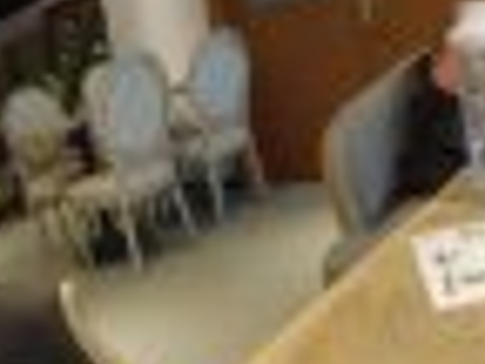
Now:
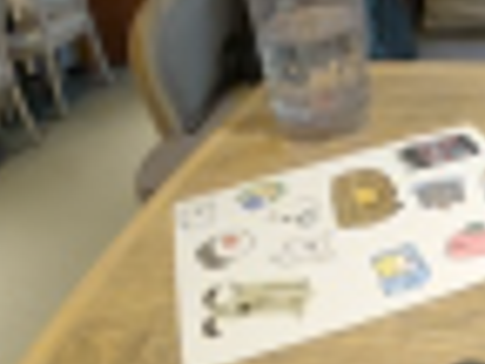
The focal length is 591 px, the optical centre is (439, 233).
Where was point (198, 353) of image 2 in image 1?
[442, 300]
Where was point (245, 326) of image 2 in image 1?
[471, 289]
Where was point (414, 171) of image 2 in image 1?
out of view
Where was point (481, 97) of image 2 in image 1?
out of view
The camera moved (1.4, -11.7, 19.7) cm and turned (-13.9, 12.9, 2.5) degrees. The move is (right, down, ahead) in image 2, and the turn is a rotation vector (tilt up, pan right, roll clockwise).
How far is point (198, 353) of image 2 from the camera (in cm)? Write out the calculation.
In image 1: (442, 300)
Lens distortion: too large to triangulate
Depth by eye ≈ 26.8 cm
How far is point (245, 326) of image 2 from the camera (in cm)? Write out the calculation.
In image 1: (471, 289)
Lens distortion: too large to triangulate
Depth by eye ≈ 28.2 cm
